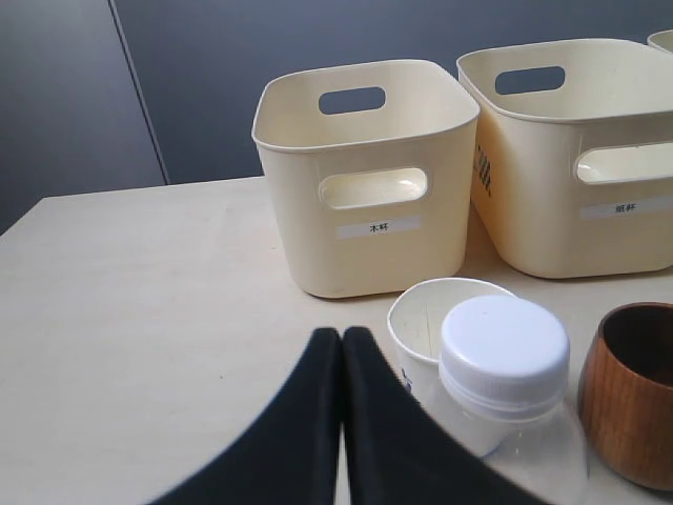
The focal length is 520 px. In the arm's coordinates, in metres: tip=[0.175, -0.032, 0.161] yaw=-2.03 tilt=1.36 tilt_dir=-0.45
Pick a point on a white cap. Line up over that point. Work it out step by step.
White cap: at (505, 352)
Spot straight below the gripper: below the picture
Error right in the picture ≈ 0.065 m
Error up in the picture ≈ 0.074 m
Picture right, in the arm's axes = (cos(yaw), sin(yaw)) = (cos(-2.03), sin(-2.03)) = (-0.443, -0.896)
Picture up, in the arm's axes = (-sin(yaw), cos(yaw)) = (0.896, -0.443)
Move = error right * picture right + error up * picture up = 0.065 * (-0.443, -0.896) + 0.074 * (0.896, -0.443) = (0.038, -0.091) m
Target = tip + move = (0.175, -0.032) + (0.038, -0.091) = (0.213, -0.123) m
Length of the move = sqrt(0.038^2 + (-0.091)^2) = 0.099 m
Lined up already (within 0.02 m)? 0.099 >= 0.02, so no
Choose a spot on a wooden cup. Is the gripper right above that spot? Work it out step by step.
Wooden cup: at (632, 388)
Spot straight below the gripper: below the picture
Error right in the picture ≈ 0.139 m
Error up in the picture ≈ 0.096 m
Picture right, in the arm's axes = (cos(yaw), sin(yaw)) = (cos(-2.03), sin(-2.03)) = (-0.443, -0.896)
Picture up, in the arm's axes = (-sin(yaw), cos(yaw)) = (0.896, -0.443)
Move = error right * picture right + error up * picture up = 0.139 * (-0.443, -0.896) + 0.096 * (0.896, -0.443) = (0.024, -0.167) m
Target = tip + move = (0.175, -0.032) + (0.024, -0.167) = (0.199, -0.199) m
Length of the move = sqrt(0.024^2 + (-0.167)^2) = 0.169 m
Lined up (within 0.02 m)? 0.169 >= 0.02, so no
